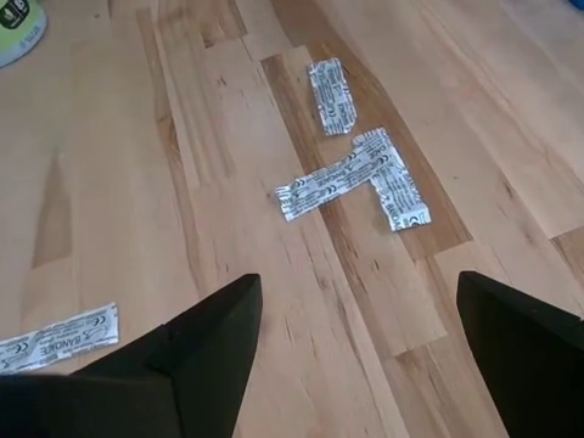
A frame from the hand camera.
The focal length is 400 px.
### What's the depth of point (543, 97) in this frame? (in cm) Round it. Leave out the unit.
29

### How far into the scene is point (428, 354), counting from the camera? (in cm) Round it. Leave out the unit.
23

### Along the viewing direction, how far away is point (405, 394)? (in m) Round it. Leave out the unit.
0.22

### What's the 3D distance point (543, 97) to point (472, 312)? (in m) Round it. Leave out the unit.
0.27

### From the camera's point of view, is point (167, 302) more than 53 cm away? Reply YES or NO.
NO

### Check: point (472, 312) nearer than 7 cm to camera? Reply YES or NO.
NO

